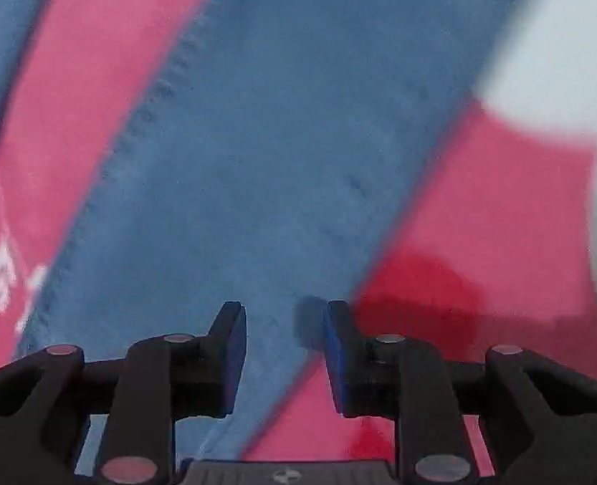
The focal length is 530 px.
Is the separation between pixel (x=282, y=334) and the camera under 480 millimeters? yep
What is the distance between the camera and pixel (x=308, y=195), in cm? 22.4
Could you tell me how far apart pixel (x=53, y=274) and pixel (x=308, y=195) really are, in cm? 17.5
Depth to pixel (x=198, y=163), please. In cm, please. 25.0
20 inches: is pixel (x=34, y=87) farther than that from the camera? nope
